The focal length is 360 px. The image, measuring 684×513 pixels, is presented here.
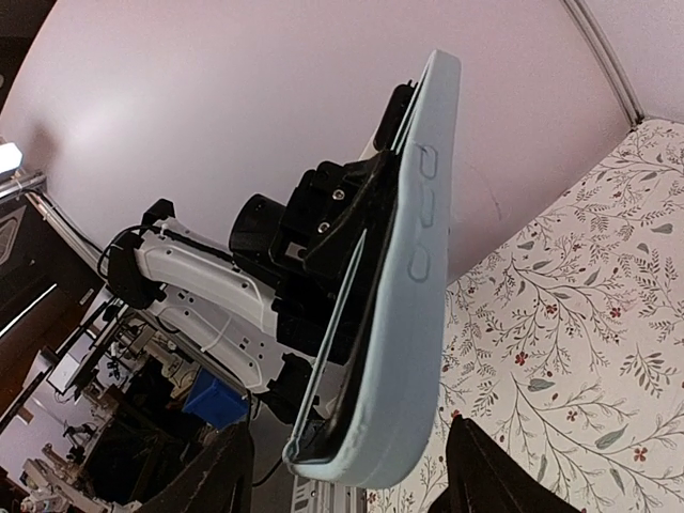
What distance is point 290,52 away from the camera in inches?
20.42

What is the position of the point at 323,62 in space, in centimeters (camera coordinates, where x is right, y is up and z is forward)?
(-3.3, 30.7, 52.6)

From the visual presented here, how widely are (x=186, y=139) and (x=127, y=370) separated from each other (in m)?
3.672

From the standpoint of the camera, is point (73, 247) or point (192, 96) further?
point (73, 247)

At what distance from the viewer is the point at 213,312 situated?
0.447 meters

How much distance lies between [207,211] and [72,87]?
1.279 ft

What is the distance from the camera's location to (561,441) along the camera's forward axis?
27.5 centimetres

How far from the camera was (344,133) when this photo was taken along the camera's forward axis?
0.577m

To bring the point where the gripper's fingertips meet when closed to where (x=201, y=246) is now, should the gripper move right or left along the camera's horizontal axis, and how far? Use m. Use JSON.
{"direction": "left", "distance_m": 0.150}

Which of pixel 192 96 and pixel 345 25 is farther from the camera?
pixel 192 96

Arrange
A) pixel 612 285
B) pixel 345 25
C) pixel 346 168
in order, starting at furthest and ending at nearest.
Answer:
pixel 345 25
pixel 612 285
pixel 346 168

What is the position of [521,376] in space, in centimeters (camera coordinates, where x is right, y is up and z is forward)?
(20.4, -14.0, 37.1)

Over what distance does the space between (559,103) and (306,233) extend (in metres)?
0.584

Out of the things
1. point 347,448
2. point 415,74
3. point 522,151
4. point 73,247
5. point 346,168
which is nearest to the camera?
point 347,448

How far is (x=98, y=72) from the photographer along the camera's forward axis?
0.513m

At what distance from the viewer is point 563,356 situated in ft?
1.131

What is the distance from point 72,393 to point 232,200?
3463 millimetres

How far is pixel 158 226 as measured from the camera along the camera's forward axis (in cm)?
36.9

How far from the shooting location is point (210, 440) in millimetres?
828

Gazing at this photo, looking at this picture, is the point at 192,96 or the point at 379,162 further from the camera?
the point at 192,96

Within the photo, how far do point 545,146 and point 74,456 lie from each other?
151.36 inches

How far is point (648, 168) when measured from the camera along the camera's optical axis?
406 millimetres

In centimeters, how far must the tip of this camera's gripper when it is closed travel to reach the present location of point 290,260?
13.6

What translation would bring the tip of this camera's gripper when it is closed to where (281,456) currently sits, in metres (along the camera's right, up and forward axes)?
(-0.112, -0.307, 0.483)

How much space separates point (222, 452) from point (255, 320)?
0.280 meters

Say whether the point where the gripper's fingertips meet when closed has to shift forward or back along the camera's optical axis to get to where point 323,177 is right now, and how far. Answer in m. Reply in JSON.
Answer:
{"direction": "forward", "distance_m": 0.124}

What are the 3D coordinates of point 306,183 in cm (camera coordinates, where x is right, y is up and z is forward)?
(-2.3, 4.4, 22.1)
